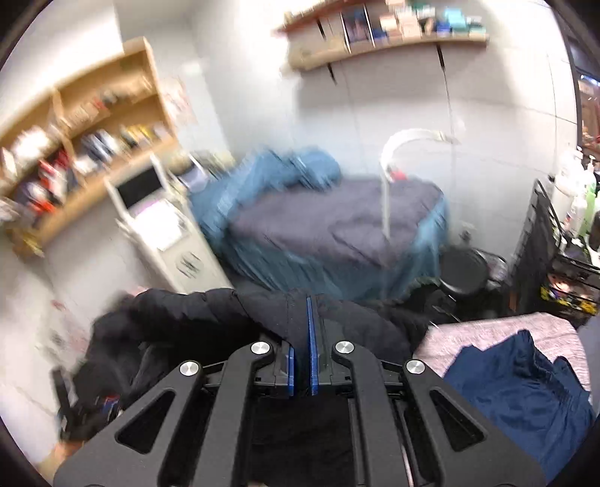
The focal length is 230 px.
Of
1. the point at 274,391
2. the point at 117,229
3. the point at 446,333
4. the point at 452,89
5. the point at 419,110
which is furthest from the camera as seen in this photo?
the point at 117,229

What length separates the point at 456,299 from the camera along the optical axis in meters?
0.906

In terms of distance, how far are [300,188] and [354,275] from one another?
2.883 ft

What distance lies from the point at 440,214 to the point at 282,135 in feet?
4.806

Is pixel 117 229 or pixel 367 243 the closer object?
pixel 367 243

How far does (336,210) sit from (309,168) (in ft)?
1.646

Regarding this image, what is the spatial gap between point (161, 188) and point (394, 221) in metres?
1.277

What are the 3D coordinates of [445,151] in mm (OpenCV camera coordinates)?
(827, -503, 1037)

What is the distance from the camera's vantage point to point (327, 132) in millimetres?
1538

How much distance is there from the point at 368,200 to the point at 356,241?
40.1 centimetres

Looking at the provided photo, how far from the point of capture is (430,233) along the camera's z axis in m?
0.829

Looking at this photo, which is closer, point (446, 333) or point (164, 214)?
point (446, 333)

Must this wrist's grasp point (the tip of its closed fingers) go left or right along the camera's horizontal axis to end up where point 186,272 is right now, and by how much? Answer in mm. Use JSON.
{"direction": "left", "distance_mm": 659}

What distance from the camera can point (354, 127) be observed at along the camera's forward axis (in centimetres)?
136.3

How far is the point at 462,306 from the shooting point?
0.902m

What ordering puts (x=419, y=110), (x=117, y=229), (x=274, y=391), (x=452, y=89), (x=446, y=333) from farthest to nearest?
(x=117, y=229) > (x=419, y=110) > (x=452, y=89) > (x=446, y=333) > (x=274, y=391)

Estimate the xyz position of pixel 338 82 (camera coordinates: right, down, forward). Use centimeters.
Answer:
(25.8, -103.1, 123.1)

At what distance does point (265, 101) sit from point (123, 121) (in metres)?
1.197

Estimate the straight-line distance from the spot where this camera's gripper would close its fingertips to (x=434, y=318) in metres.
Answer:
1.081

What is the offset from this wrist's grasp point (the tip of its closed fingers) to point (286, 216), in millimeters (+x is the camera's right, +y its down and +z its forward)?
(-77, -185, 1282)

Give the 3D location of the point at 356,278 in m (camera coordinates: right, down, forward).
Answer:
(0.269, 0.176, 1.047)

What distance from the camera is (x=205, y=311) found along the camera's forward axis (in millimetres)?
164

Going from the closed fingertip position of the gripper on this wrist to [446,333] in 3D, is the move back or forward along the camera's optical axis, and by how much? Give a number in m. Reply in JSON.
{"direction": "forward", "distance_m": 0.399}

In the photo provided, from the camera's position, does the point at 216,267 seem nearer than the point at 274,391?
No

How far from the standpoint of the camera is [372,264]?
2.959ft

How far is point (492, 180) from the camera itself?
89.9cm

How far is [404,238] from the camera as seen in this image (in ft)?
2.815
